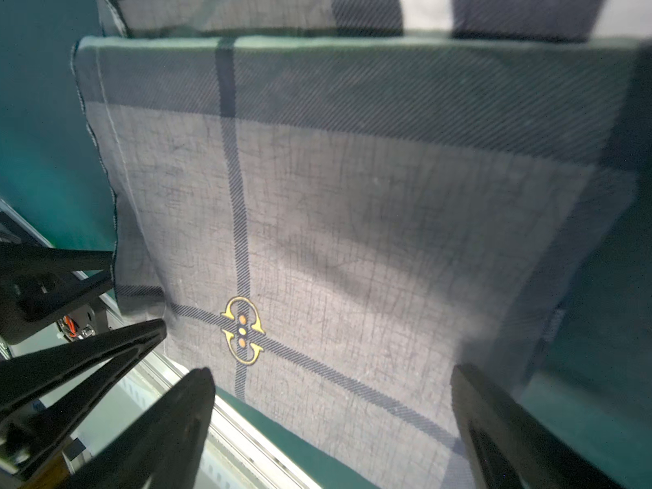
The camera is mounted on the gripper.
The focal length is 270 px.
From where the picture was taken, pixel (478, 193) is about 7.8 centimeters away.
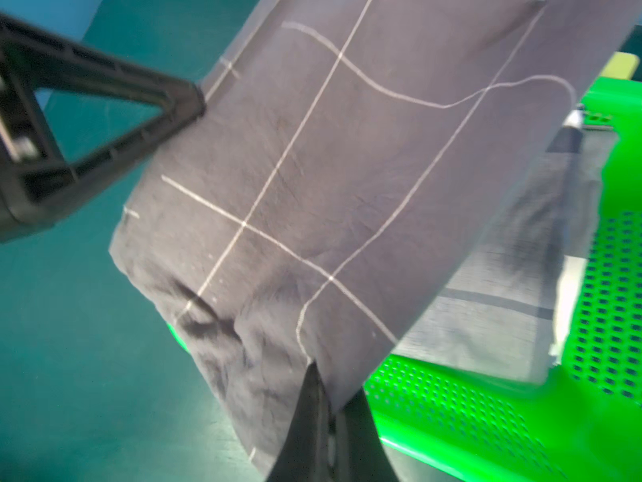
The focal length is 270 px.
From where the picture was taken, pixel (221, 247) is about 12.9 centimeters away.
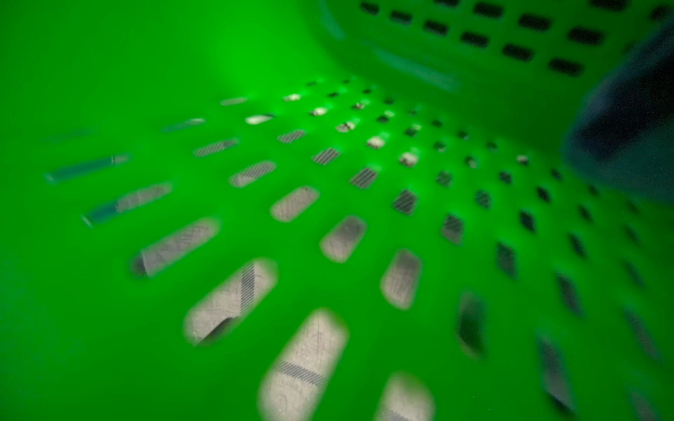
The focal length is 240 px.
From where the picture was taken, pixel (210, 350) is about 4.7 centimeters away.
